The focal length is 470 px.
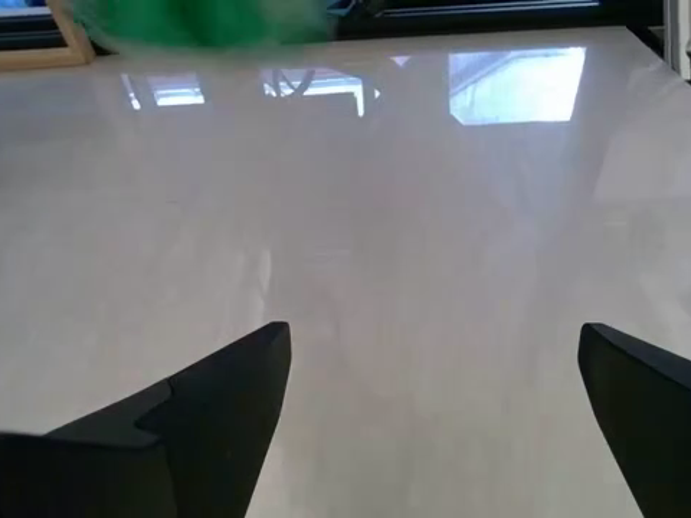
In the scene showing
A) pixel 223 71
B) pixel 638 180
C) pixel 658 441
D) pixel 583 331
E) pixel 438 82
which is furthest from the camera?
pixel 223 71

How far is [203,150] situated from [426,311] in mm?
188

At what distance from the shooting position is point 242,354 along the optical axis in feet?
0.287

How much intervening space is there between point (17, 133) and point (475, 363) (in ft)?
1.150

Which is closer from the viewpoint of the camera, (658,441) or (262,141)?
(658,441)

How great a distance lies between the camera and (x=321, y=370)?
0.577 ft

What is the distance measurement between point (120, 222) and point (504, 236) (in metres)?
0.199

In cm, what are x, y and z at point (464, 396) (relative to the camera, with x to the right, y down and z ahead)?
(4.2, 4.9, 16.2)

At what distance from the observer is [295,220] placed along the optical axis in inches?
9.50

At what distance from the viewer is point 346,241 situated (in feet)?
0.744

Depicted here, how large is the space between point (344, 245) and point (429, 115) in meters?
0.132

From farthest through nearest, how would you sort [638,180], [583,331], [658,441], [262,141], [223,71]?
[223,71]
[262,141]
[638,180]
[583,331]
[658,441]

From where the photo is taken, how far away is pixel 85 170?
0.296m

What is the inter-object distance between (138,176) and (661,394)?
284mm

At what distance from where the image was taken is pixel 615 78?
0.324 m

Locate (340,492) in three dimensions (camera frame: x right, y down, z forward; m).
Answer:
(-0.001, 0.072, 0.143)

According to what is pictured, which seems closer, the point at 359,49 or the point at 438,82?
the point at 438,82

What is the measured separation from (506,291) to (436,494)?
0.293ft

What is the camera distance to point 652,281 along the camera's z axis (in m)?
0.189

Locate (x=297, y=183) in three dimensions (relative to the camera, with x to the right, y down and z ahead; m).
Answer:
(-0.027, -0.042, 0.266)

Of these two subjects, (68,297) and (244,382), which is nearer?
(244,382)

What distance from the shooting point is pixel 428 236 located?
0.224m

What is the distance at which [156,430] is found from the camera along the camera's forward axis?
62 mm
